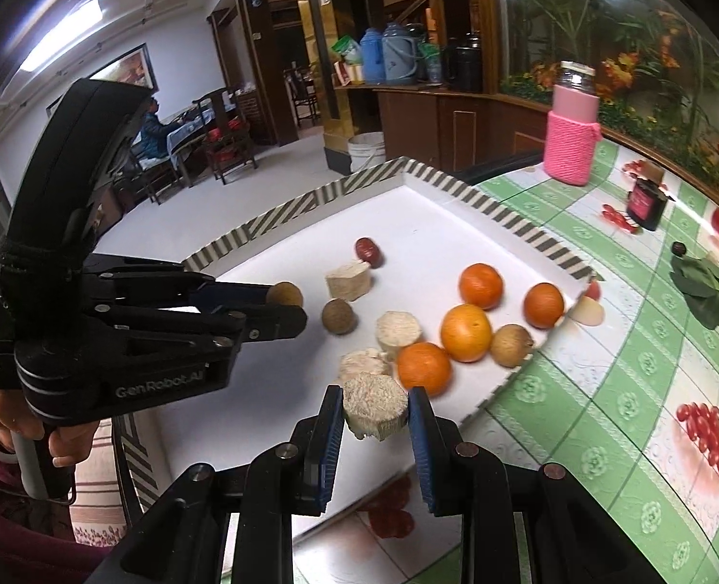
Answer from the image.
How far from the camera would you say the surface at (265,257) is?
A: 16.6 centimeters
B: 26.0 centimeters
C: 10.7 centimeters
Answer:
B
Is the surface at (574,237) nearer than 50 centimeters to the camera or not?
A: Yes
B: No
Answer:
A
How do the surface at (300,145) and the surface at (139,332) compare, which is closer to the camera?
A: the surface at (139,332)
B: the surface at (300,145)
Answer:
A
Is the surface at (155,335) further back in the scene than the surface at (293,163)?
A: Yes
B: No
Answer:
B
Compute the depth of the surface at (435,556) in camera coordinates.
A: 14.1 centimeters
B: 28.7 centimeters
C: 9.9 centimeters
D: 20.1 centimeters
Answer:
C
